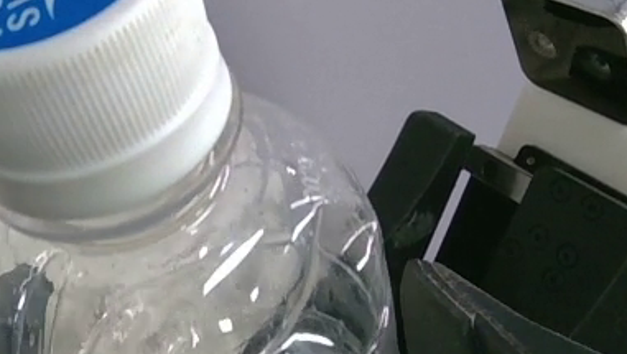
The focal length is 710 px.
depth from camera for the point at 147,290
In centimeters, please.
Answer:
Roughly 9.3 cm.
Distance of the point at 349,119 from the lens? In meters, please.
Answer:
Looks like 0.776 m.
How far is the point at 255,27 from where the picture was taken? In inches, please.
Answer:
Somewhere near 30.7 in.
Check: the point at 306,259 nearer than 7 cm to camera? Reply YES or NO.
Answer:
NO
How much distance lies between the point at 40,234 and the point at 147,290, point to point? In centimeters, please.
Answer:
The distance is about 1.6 cm.
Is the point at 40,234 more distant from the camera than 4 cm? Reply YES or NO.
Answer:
YES
